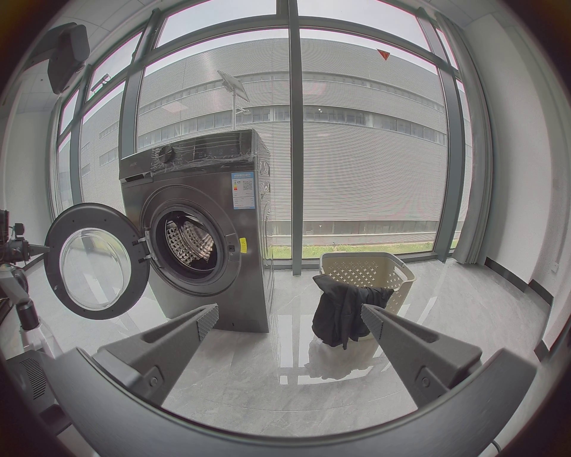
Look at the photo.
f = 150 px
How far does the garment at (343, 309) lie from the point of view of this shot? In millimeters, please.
451 mm.

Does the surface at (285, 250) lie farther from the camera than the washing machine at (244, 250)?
Yes.

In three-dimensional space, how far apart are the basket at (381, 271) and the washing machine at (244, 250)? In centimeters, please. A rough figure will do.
67 cm.

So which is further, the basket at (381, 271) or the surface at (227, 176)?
The basket at (381, 271).

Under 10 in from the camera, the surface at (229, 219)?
No.

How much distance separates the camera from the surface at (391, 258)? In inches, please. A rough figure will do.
26 in.

